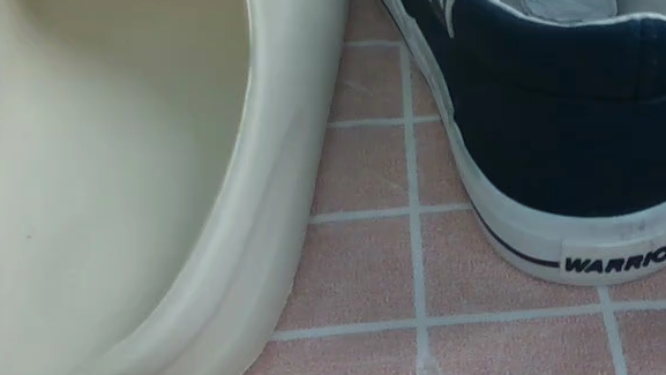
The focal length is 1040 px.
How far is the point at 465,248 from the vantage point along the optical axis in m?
0.30

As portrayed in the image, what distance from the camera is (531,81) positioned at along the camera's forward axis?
24.1cm

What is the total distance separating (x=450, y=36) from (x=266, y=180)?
0.06 meters

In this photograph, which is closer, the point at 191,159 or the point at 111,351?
the point at 111,351

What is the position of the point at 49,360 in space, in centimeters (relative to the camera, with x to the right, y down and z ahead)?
(-6.9, 4.2, 26.6)

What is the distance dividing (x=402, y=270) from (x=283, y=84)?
62 mm

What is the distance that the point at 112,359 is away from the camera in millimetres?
248

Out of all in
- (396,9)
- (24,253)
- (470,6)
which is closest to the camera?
(470,6)

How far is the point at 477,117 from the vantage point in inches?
10.40

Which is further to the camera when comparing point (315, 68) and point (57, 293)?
point (315, 68)

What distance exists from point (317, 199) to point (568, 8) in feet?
0.31

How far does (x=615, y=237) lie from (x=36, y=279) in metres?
0.15

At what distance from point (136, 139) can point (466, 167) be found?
10.0 cm

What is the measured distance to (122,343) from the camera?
0.25 metres

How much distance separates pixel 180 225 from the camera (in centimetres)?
29.2

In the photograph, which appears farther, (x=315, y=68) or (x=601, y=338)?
(x=315, y=68)

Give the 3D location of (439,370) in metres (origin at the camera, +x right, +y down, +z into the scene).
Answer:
(0.027, 0.047, 0.270)

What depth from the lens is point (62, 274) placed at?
0.28 m

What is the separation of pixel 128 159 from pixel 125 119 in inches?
0.68

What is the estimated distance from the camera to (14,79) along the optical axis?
0.31 m

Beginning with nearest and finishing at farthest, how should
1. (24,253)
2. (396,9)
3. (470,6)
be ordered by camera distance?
(470,6) < (24,253) < (396,9)

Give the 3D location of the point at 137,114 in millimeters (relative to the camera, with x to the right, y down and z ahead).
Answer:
(-59, -22, 323)

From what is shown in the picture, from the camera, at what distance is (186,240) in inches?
11.34
